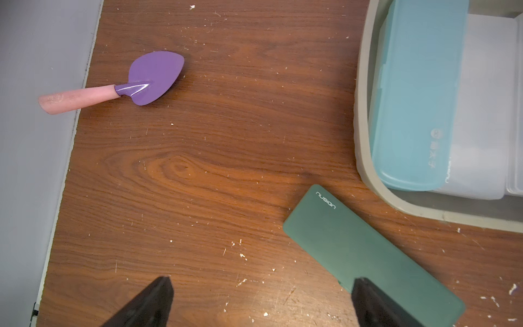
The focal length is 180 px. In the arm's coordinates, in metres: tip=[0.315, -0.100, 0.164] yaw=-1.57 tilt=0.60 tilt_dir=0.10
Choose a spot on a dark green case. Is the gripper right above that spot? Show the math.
Dark green case: pixel (368, 255)
Going straight down, the gripper lands at: (268, 228)
Error right in the picture ≈ 0.113 m
Error up in the picture ≈ -0.022 m
Picture right, in the arm's axes = (cos(yaw), sin(yaw)) = (cos(-1.57), sin(-1.57)) = (0.001, -1.000)
Picture up, in the arm's axes = (-sin(yaw), cos(yaw)) = (1.000, 0.001)
Move = error right · picture right + error up · picture up = 0.113 · (0.001, -1.000) + (-0.022) · (1.000, 0.001) = (-0.022, -0.113) m
Goal = tip + move = (0.315, -0.100) + (-0.022, -0.113) = (0.293, -0.213) m
Length of the move = √((-0.022)² + (-0.113)²) = 0.115 m
Lined up (within 0.02 m)? 0.115 ≥ 0.02, so no
